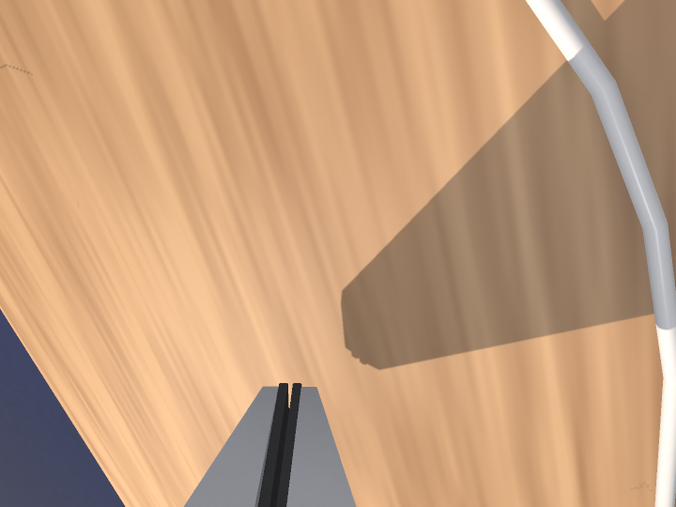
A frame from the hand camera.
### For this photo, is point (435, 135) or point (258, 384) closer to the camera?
point (435, 135)

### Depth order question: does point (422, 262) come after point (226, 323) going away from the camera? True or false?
false

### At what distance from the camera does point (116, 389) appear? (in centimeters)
17.8

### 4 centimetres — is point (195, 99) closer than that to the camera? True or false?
false

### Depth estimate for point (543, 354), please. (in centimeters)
9.7

